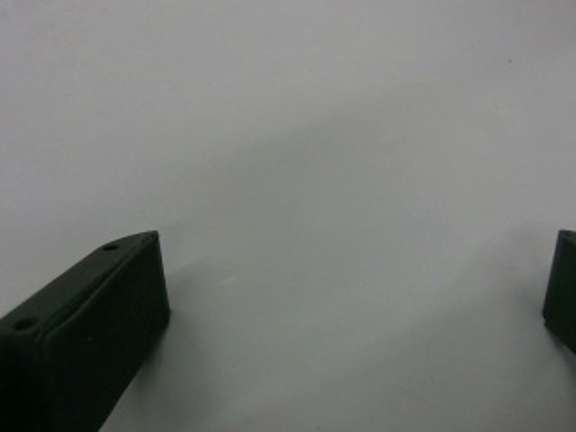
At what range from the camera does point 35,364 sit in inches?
2.11

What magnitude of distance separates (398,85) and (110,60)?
0.339 feet

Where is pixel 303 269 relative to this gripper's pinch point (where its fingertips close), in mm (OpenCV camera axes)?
(-16, 7, -7)

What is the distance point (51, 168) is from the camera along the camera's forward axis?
125 mm

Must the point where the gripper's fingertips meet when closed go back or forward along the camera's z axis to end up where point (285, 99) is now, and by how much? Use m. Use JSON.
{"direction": "forward", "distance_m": 0.021}

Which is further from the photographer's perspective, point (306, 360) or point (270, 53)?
point (270, 53)

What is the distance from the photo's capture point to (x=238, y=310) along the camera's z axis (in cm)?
10.2

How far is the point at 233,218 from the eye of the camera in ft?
0.373

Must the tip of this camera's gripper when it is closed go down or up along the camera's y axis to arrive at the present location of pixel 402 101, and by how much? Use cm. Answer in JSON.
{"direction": "up", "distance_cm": 4.6}

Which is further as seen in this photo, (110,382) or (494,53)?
(494,53)

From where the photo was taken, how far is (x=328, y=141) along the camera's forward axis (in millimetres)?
124

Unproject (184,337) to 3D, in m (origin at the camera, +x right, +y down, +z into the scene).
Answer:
(-0.025, 0.030, 0.100)

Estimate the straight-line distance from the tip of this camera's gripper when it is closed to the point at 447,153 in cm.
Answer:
4.1

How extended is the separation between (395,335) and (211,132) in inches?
3.28

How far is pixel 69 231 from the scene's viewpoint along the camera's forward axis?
0.378ft

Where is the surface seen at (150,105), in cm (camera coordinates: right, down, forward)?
(-4.6, -3.7, 13.5)

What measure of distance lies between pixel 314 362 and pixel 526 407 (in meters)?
0.051

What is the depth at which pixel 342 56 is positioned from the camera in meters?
0.141

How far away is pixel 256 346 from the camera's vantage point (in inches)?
3.82

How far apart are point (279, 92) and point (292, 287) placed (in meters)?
0.069

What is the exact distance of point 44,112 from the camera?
0.136 metres

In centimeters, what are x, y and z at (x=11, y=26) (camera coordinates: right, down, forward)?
(-10.4, -7.2, 15.7)

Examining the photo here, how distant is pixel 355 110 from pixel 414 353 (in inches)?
3.08

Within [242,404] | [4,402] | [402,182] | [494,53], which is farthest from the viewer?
[494,53]

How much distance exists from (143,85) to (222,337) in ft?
0.302

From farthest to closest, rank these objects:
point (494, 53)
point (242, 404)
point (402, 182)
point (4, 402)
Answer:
point (494, 53) → point (402, 182) → point (242, 404) → point (4, 402)
